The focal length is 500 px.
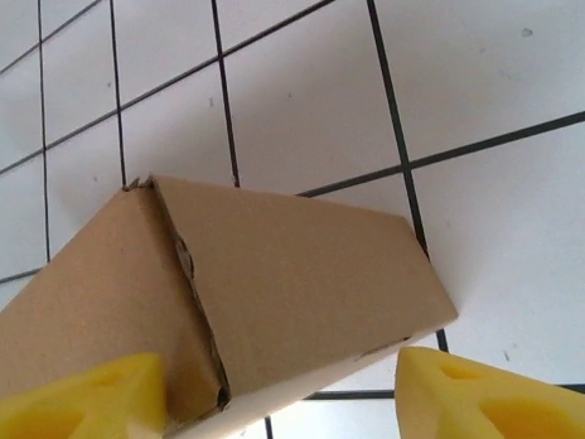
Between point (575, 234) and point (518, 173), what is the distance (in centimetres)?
3.1

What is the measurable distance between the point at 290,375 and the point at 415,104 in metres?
0.16

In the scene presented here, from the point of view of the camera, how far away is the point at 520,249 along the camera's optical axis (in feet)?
0.68

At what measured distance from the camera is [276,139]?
0.28 metres

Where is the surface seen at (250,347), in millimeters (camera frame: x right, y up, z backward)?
(-9, -26, -101)

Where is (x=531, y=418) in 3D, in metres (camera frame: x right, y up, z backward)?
(0.034, -0.028, -0.073)

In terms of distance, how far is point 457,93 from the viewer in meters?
0.22

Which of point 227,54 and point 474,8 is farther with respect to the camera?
point 227,54

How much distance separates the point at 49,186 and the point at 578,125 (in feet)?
1.22

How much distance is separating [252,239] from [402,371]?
0.05 meters

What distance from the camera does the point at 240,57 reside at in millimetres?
294

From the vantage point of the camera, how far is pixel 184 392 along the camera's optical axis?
94 millimetres

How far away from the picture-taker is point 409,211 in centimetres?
23.3

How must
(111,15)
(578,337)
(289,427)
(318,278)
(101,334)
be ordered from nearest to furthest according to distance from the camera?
(101,334) < (318,278) < (578,337) < (289,427) < (111,15)

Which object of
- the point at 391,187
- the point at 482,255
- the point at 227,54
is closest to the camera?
the point at 482,255

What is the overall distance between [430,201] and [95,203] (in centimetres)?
24.8

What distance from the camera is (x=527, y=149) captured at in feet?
0.68

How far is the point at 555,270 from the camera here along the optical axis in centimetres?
19.9

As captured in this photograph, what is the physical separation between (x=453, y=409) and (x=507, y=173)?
16.2 centimetres

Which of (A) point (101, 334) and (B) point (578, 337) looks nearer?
(A) point (101, 334)

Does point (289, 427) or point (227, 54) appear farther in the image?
point (227, 54)

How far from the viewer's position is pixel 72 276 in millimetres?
121

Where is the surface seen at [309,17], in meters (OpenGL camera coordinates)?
(0.009, 0.111, -0.269)
